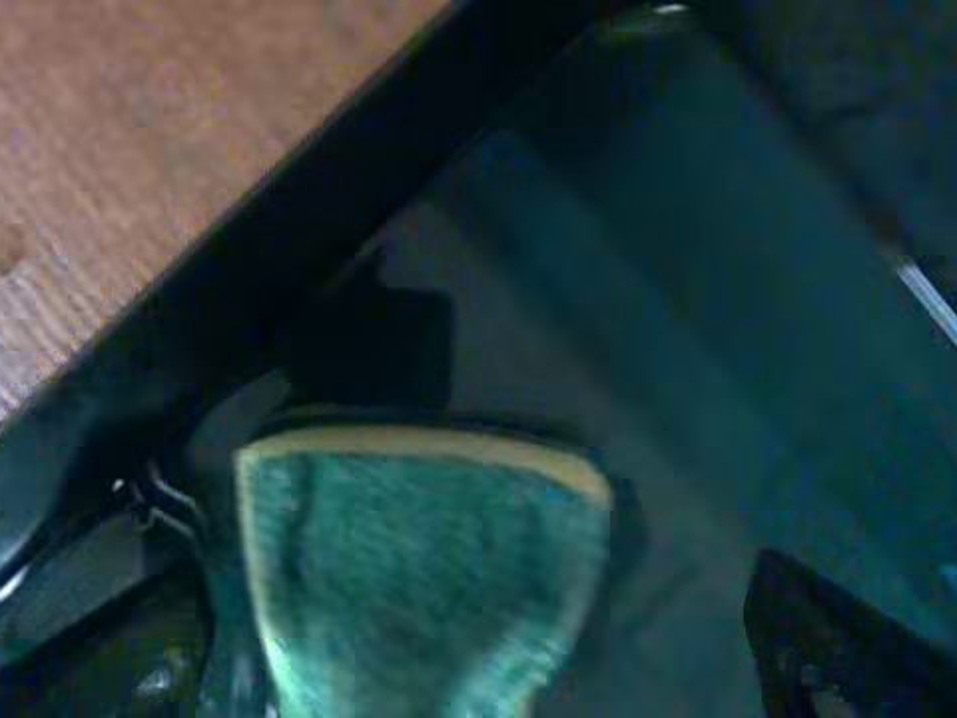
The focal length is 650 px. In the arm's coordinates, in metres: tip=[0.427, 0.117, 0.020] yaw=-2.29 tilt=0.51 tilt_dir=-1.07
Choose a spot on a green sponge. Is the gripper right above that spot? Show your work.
Green sponge: pixel (423, 569)
Spot straight below the gripper: (468, 574)
Offset right in the image ≈ -0.007 m
Offset up in the image ≈ 0.002 m
Image right, in the arm's axes = (cos(yaw), sin(yaw)) = (cos(-2.29), sin(-2.29)) = (-0.659, -0.752)
Image up, in the arm's axes = (-sin(yaw), cos(yaw)) = (0.752, -0.659)
Move = offset right × image right + offset up × image up = -0.007 × (-0.659, -0.752) + 0.002 × (0.752, -0.659) = (0.006, 0.004) m
Goal = tip + move = (0.427, 0.117) + (0.006, 0.004) = (0.433, 0.121) m
Length of the move = √(0.006² + 0.004²) = 0.007 m
Lined up (within 0.02 m)? 0.007 < 0.02, so yes
